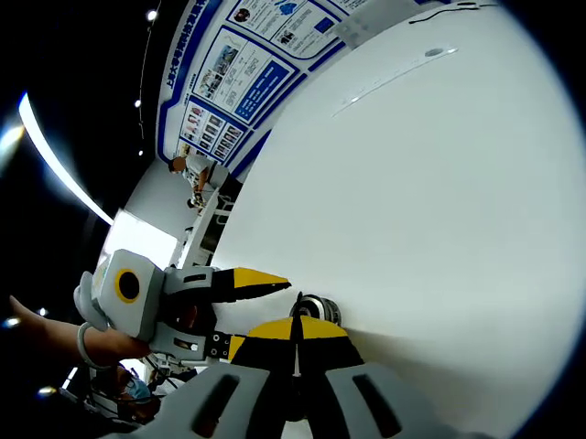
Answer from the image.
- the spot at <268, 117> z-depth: 226 cm
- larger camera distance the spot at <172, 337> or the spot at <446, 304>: the spot at <172, 337>
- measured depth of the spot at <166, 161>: 353 cm
